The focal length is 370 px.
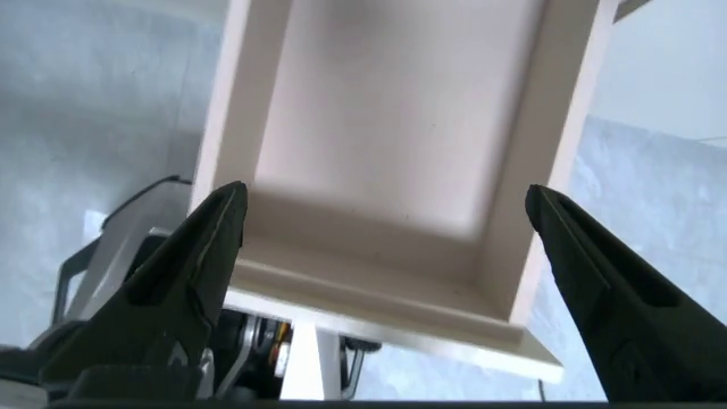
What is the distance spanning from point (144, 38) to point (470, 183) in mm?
797

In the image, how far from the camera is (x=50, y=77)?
33.65 inches

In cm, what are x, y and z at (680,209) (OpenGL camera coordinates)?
(72.3, -1.1, -83.5)

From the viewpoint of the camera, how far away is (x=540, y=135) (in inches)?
16.07

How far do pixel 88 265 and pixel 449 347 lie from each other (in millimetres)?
678

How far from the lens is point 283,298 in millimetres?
345

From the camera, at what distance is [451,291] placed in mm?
444

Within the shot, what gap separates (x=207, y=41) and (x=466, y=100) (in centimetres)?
63.2

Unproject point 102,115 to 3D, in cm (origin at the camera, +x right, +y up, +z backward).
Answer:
(-59.7, 20.7, -85.8)

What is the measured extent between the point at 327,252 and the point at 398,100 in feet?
0.74

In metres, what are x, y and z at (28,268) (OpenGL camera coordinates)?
(-0.834, -0.161, -0.934)

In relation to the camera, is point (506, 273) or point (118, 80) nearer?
point (506, 273)

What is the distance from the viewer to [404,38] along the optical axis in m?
0.48

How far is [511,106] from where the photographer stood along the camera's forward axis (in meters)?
0.48

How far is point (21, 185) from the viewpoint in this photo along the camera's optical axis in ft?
2.93

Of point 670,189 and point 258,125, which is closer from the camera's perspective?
point 258,125

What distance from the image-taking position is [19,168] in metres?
0.89

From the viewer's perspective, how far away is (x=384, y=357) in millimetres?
901

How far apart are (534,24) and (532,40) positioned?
19 millimetres

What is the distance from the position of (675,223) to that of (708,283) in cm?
16.4

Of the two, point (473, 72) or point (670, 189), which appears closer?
point (473, 72)
